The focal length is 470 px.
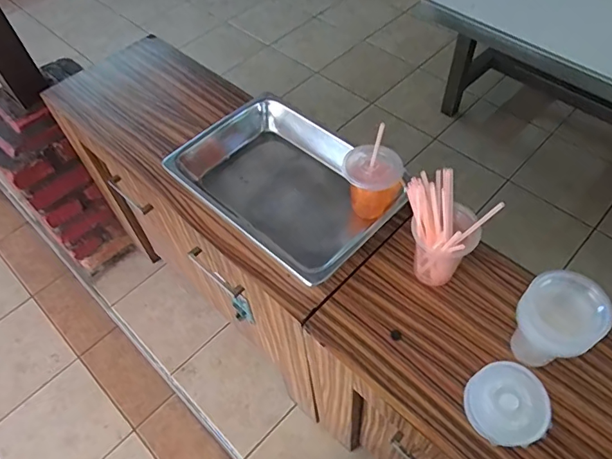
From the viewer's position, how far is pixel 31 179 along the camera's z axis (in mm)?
1112

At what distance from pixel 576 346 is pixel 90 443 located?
120.1 cm

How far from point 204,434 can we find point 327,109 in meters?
1.170

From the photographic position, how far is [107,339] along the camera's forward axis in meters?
1.393

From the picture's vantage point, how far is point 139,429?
127.2 centimetres

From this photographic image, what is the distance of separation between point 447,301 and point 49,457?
113.5cm

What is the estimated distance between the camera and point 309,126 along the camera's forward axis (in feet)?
2.899

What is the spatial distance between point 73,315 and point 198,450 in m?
0.556

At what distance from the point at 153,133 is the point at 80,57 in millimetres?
1264

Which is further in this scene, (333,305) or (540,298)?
(333,305)

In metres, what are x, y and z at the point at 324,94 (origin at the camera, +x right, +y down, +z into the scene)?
(0.071, -0.518, 1.814)

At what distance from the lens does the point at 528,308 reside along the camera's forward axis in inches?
22.25

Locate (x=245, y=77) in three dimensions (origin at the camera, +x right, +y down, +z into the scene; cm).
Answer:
(-24.4, -61.8, 192.2)

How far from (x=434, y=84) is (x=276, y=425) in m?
1.321

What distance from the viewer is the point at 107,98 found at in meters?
1.023

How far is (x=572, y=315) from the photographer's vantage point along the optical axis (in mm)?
539

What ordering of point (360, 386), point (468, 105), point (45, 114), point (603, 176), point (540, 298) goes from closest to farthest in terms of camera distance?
point (540, 298), point (360, 386), point (45, 114), point (603, 176), point (468, 105)

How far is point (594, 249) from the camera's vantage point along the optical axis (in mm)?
1384

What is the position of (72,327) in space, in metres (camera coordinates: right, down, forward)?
(-0.690, 0.290, 1.408)

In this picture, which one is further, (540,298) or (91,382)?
(91,382)

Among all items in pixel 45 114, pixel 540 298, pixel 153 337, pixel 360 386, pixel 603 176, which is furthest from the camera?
pixel 603 176

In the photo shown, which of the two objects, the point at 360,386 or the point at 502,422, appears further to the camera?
the point at 360,386

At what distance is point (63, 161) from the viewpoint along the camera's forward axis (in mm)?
1140
